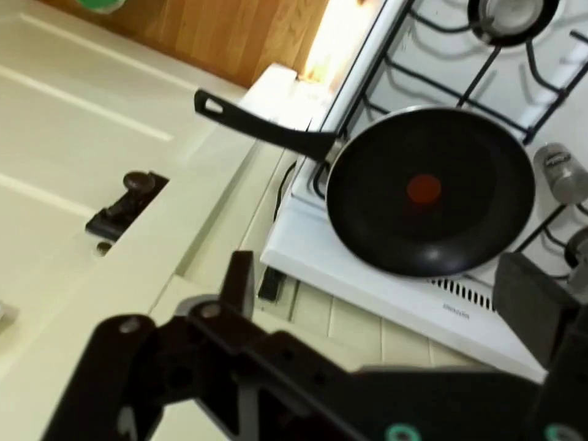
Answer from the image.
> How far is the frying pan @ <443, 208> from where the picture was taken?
Approx. 24.6 in
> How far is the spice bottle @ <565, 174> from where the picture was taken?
Approx. 21.1 in
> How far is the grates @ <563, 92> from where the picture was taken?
Approx. 22.6 in
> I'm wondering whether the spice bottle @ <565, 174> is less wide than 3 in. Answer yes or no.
Yes
